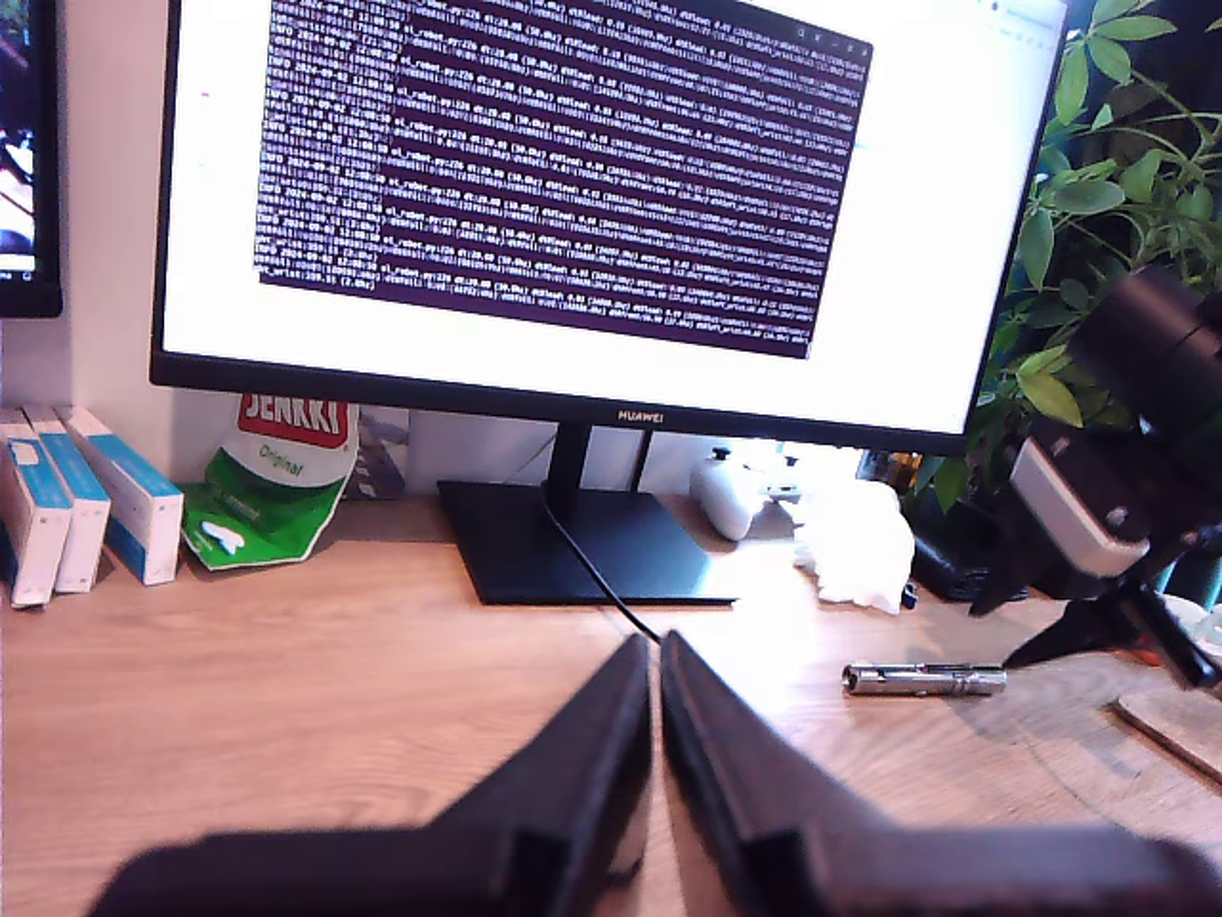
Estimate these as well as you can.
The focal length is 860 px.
1. To reach the plant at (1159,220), which way would the white tissue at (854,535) need to slide across the image, right or left?
Right
2. Is the white tissue narrow enough for the fingers, given they open to 5 cm? Yes or no?
No
3. In screen terms, is the plant up or down from the white tissue?
Up
